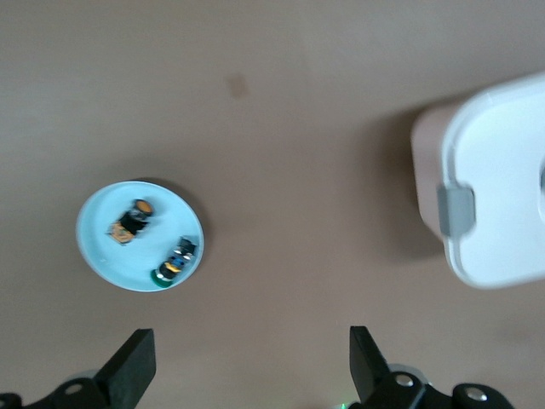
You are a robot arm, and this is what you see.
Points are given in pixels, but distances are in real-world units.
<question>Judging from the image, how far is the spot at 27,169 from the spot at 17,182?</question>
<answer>0.027 m.</answer>
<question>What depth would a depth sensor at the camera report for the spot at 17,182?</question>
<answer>0.482 m.</answer>
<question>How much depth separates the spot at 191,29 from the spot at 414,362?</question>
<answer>0.209 m.</answer>
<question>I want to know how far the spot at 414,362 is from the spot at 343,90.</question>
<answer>0.524 m.</answer>
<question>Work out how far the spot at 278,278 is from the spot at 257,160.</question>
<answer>0.202 m.</answer>
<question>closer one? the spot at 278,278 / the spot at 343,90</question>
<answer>The spot at 343,90.</answer>
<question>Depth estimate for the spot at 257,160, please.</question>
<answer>0.487 m.</answer>
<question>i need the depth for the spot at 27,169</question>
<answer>0.476 m.</answer>
